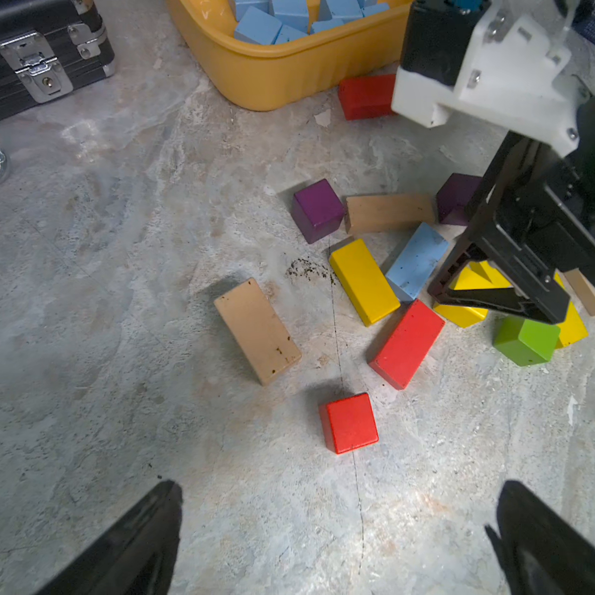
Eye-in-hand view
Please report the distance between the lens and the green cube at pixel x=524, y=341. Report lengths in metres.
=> 0.250
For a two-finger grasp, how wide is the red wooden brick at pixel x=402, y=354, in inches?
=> 1.1
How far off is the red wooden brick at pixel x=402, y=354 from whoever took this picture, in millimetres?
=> 242
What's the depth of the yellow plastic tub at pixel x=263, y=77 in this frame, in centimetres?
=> 25.3
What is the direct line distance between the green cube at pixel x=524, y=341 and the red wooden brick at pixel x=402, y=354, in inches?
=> 3.7
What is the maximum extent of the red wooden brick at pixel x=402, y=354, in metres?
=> 0.062
